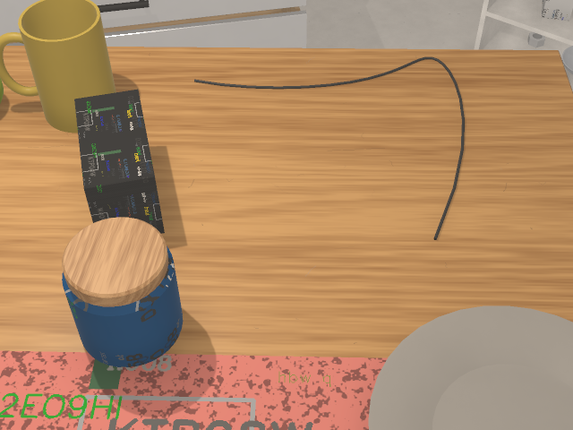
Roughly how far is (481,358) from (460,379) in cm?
2.6

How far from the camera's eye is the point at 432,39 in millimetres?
2131

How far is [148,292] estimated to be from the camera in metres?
0.601

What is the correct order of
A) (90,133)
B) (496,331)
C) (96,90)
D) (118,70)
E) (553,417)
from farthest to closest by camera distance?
(118,70) → (96,90) → (90,133) → (496,331) → (553,417)

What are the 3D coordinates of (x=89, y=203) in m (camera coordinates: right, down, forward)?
(-0.171, -0.010, 0.704)

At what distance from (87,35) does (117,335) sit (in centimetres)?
31.4

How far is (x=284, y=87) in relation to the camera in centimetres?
89.4

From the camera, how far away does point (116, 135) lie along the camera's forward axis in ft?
2.408

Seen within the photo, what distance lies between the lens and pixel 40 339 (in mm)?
677

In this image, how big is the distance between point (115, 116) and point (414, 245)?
30.0cm

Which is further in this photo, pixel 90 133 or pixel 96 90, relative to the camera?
pixel 96 90

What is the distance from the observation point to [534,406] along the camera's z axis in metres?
0.628

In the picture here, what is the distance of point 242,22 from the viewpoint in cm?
134.7

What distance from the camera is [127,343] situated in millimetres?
626

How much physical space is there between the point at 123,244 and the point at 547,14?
1.599 m

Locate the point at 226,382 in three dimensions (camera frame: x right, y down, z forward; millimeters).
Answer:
(-48, 134, 647)

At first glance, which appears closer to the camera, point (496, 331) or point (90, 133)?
point (496, 331)
